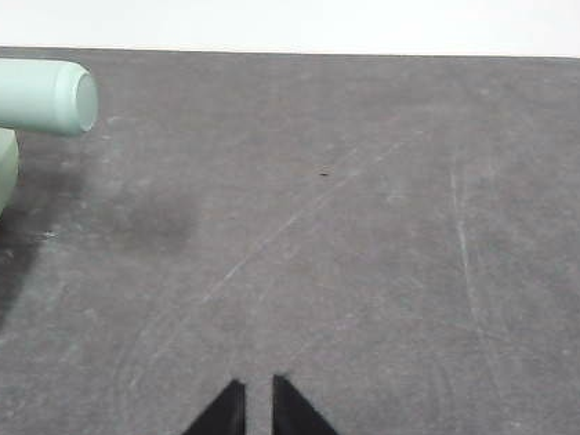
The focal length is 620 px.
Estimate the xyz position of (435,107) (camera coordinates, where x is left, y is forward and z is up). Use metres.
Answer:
(-0.136, 0.599, 0.103)

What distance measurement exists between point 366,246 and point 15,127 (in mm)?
211

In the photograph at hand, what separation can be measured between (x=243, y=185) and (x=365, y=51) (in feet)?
1.108

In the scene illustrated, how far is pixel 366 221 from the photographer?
41.2cm

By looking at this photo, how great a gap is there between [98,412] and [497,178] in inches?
13.33

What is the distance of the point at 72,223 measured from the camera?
38.6 cm

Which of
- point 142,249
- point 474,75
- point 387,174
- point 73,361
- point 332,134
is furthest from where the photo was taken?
point 474,75

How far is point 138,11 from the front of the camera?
2.232 feet

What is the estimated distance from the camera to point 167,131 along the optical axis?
0.514 metres

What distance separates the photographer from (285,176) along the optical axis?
0.460m

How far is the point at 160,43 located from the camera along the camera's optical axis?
0.699 meters

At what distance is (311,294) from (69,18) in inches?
19.47

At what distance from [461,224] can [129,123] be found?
28.4 centimetres

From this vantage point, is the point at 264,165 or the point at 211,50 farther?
the point at 211,50

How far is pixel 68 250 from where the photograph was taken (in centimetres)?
36.0

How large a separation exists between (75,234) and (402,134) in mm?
290

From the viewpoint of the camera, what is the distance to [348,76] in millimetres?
664

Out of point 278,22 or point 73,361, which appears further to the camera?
point 278,22

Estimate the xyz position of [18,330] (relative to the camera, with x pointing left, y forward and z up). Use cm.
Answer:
(13.4, 29.9, -5.6)

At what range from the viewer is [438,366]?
0.300m

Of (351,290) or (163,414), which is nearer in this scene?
(163,414)

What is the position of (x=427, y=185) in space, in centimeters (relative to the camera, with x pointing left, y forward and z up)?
(-9.9, 46.0, 2.3)

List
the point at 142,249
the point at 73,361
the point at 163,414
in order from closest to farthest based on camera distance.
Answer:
the point at 163,414
the point at 73,361
the point at 142,249
